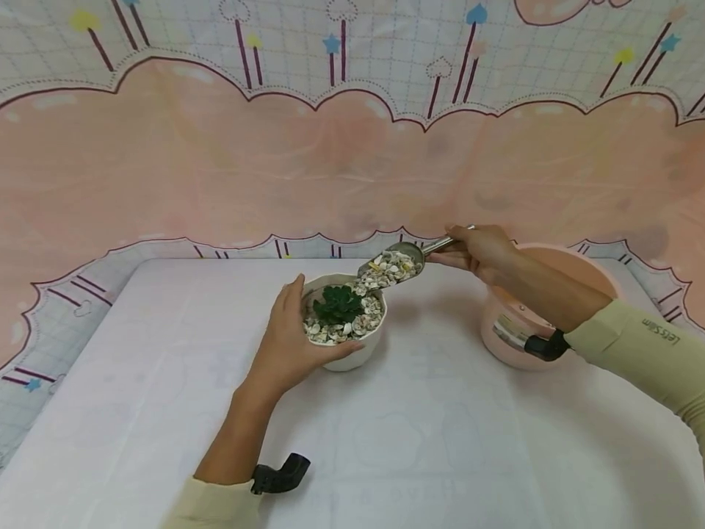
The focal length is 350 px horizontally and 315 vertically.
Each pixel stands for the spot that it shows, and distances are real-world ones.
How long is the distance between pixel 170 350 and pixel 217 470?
0.289 meters

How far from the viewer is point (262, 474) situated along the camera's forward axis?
16.14 inches

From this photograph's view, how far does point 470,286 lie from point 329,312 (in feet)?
1.036

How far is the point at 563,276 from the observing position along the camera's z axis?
0.357 m

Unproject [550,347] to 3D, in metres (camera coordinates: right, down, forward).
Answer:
(0.234, 0.109, 0.386)

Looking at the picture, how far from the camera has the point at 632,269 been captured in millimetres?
672

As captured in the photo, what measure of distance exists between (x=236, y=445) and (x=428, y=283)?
1.411 ft

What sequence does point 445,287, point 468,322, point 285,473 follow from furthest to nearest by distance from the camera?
1. point 445,287
2. point 468,322
3. point 285,473

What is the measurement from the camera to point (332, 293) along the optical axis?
1.599ft

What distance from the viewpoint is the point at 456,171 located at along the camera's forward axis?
0.551 meters

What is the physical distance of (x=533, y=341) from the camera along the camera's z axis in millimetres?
410

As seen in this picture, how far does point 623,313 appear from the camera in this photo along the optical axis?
1.046ft

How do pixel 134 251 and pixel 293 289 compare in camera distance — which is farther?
pixel 134 251

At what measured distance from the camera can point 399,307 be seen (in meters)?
0.641

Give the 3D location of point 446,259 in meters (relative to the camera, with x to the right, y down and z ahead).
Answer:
(0.135, -0.009, 0.489)

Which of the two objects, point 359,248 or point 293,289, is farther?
point 359,248

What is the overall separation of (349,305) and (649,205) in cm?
58.8

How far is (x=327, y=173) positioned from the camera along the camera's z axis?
568 millimetres

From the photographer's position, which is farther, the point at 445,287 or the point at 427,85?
the point at 445,287

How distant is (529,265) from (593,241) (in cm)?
43.1

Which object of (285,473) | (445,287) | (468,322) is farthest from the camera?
(445,287)

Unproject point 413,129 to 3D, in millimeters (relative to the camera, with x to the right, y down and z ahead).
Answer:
(87, -212, 492)

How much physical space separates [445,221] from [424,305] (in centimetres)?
17.7
